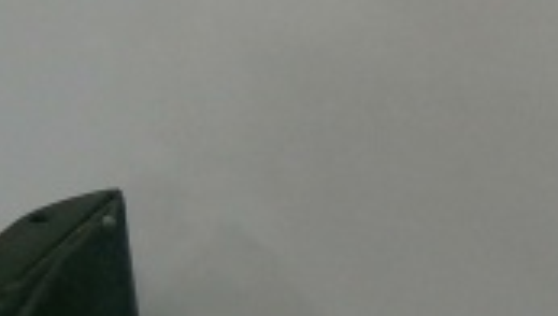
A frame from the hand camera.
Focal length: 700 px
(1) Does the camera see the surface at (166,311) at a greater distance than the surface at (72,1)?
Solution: No.
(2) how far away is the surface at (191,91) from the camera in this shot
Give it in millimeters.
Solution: Around 127 mm.
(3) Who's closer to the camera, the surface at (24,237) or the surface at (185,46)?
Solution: The surface at (24,237).
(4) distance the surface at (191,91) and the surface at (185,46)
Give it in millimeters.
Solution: Around 10 mm.
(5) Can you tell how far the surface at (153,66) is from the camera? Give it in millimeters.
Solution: Around 131 mm.
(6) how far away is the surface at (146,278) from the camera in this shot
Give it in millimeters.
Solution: Around 114 mm.
